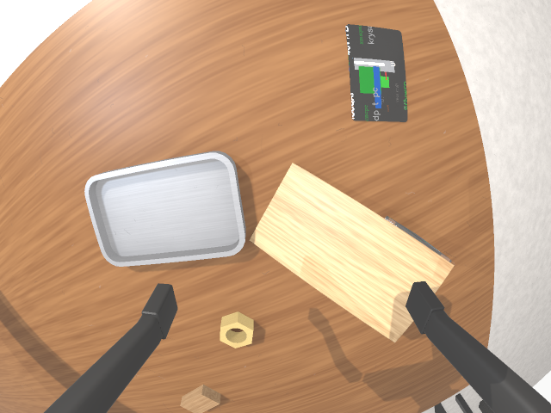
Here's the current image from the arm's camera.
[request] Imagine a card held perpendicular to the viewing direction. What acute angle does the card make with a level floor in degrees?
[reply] 16
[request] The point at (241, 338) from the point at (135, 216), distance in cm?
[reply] 15.8
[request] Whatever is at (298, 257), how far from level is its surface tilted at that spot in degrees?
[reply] 31
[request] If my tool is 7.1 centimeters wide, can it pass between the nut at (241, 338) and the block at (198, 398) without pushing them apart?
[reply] yep
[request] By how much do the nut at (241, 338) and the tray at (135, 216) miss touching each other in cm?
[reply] 7.1
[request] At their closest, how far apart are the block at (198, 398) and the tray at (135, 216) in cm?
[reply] 18.9
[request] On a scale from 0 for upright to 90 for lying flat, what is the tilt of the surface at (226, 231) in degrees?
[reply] 90
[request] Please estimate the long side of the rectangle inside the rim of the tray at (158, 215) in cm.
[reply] 12.8
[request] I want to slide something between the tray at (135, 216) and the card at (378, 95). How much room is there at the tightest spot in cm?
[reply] 10.4
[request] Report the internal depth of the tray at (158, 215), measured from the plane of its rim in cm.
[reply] 1.2
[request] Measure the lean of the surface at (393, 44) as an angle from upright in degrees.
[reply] 90
